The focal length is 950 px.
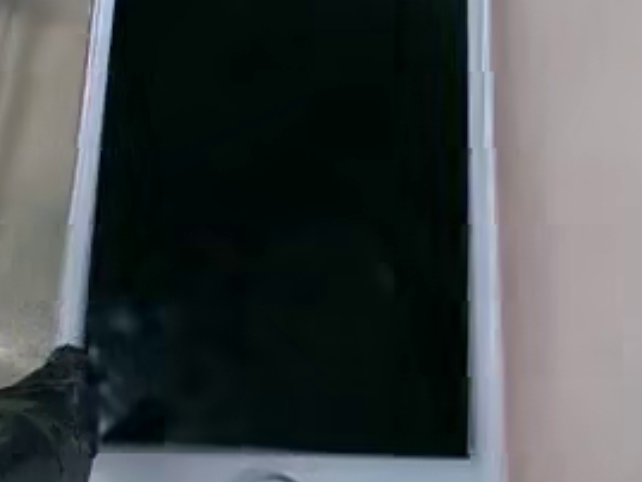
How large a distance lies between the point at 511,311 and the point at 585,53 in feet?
0.131

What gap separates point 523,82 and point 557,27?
0.40 inches

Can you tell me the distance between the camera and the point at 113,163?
0.415 ft

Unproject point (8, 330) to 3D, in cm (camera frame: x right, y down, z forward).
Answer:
(-4.3, 1.2, 12.9)

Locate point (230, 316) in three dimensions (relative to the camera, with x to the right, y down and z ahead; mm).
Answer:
(-12, 10, 121)

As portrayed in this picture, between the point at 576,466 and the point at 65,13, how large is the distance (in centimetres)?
10.1

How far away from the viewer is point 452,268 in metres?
0.124

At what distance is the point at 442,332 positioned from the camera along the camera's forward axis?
0.397 ft

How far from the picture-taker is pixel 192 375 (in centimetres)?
11.8

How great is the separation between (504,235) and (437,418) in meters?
0.030

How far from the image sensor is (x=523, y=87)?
13.8 centimetres

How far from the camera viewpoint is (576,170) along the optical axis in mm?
135

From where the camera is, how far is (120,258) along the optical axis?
12.2cm

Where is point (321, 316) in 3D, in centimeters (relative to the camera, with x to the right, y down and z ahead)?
(0.0, 1.0, 12.1)

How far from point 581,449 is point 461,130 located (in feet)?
0.152

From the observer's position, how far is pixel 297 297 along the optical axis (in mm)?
122

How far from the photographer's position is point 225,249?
12.4 cm

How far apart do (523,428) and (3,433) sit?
0.073 m
